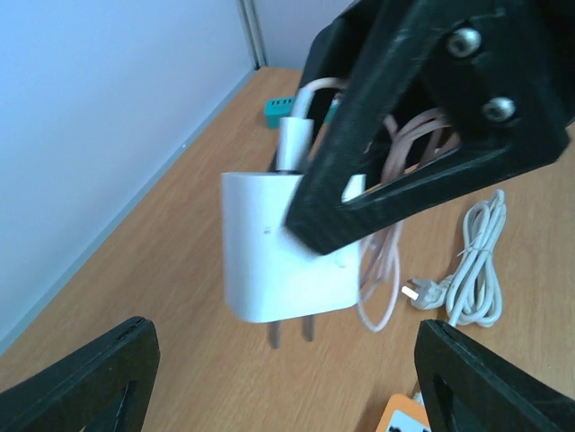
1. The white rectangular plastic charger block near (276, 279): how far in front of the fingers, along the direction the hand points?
0.5 inches
